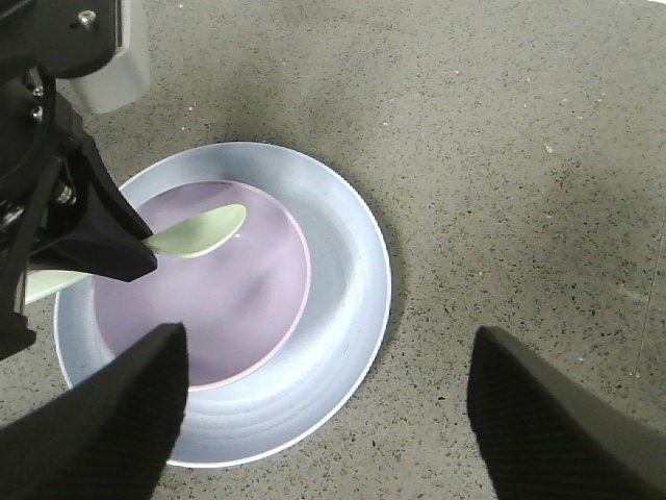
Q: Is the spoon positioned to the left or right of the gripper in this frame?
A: In the photo, the spoon is found to the left of the gripper.
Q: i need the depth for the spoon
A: The range from the camera to the spoon is 29.5 cm.
